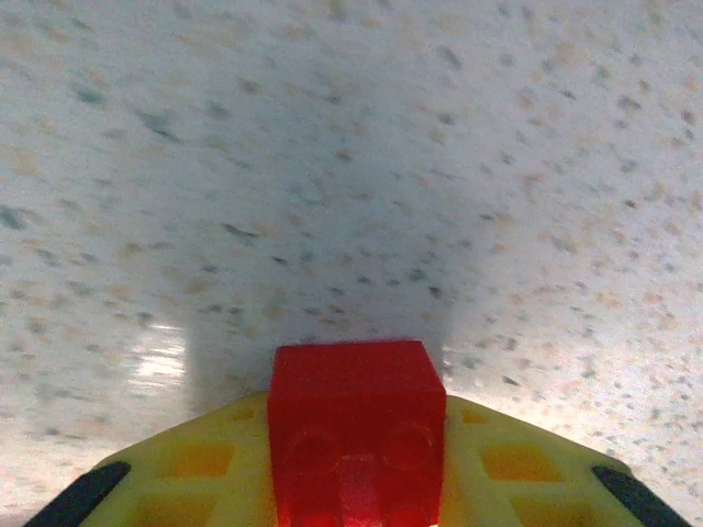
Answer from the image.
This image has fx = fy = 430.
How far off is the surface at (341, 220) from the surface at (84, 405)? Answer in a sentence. The actual distance between the surface at (84, 405) and the surface at (341, 220) is close to 0.066 m.
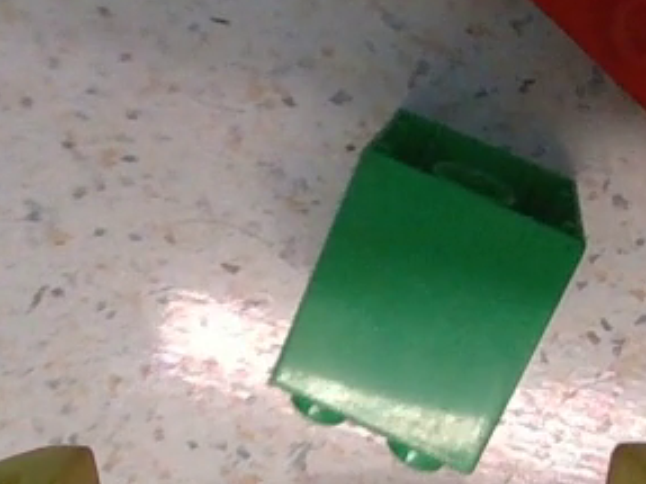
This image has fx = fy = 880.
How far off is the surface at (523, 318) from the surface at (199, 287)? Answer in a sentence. The actual distance between the surface at (199, 287) and the surface at (523, 318) is close to 0.067 m.
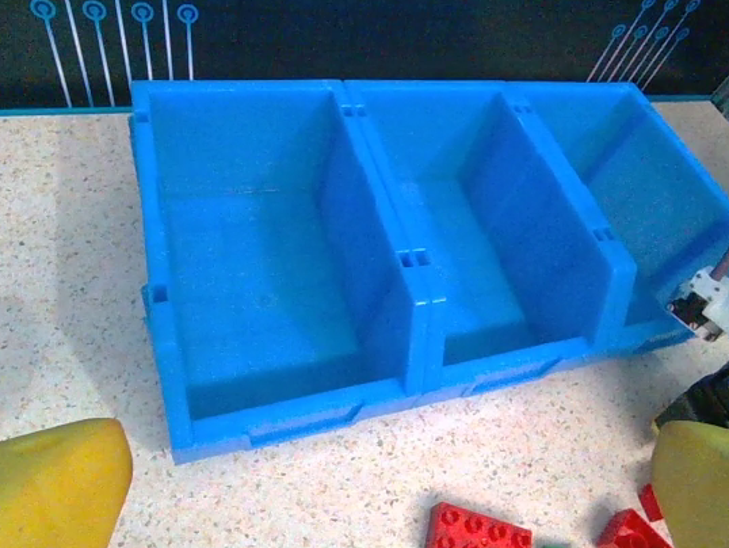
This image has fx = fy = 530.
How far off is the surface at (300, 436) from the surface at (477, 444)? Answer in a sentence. The actual distance between the surface at (477, 444) and the surface at (300, 436) is close to 0.134 m.
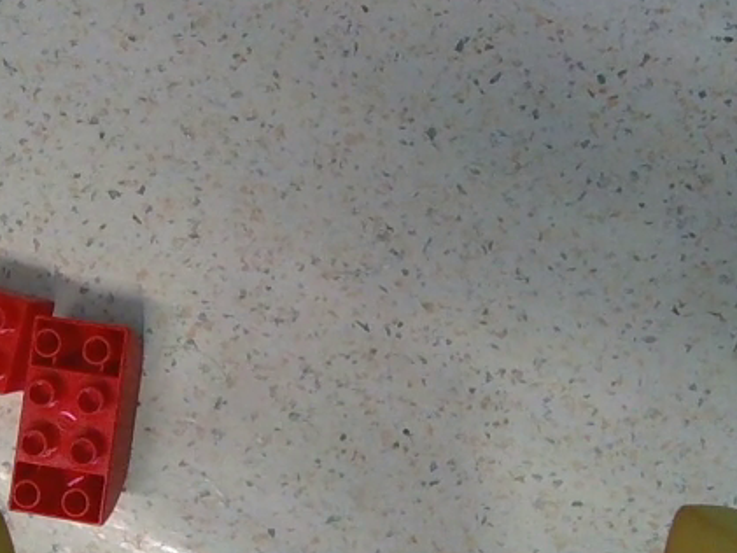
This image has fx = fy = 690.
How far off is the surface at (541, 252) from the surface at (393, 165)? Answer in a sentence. The actual distance between the surface at (393, 165) and the surface at (541, 252) is close to 0.057 m.
